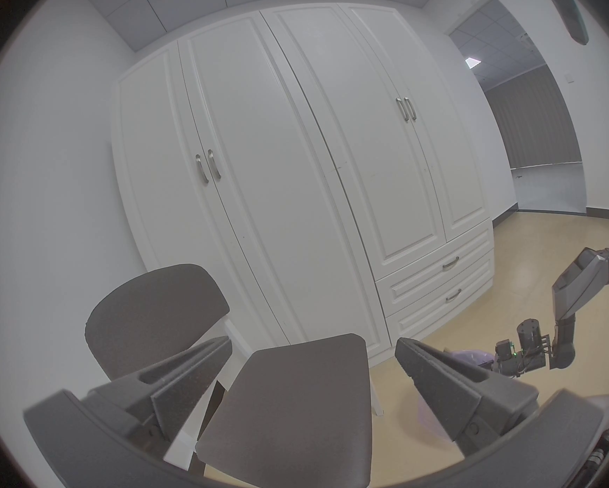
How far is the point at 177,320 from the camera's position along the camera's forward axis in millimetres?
367

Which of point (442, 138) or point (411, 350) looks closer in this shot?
point (411, 350)

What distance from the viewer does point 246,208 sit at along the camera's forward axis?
58.3cm

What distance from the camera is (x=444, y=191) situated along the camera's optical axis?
2.137 feet

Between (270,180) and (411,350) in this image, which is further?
(270,180)

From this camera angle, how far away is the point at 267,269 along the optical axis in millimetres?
617

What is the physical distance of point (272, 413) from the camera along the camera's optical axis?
0.945ft

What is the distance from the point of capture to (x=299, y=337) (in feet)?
2.186

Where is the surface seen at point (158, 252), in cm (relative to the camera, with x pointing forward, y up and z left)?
(56.7, -2.6, 53.7)

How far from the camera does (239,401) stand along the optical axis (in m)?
0.344

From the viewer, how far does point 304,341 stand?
670 mm

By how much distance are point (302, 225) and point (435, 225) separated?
1.852 feet

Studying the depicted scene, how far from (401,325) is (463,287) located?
0.411 metres

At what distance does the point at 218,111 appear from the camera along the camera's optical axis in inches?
20.72

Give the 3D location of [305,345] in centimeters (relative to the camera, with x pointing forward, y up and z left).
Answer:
(48.1, -29.1, -0.1)

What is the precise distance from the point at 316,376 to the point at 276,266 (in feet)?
1.202

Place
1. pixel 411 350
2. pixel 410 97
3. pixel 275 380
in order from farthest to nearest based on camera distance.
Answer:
pixel 410 97, pixel 275 380, pixel 411 350

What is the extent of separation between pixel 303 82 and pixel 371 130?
30.7 cm

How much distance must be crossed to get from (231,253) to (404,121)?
836mm

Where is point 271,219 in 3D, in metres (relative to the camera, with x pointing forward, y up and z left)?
(0.597, 0.080, 0.109)

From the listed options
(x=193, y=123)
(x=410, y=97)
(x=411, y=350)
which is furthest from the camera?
(x=410, y=97)

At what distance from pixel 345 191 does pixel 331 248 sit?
20.5 cm

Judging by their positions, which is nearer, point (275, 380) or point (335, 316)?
point (275, 380)
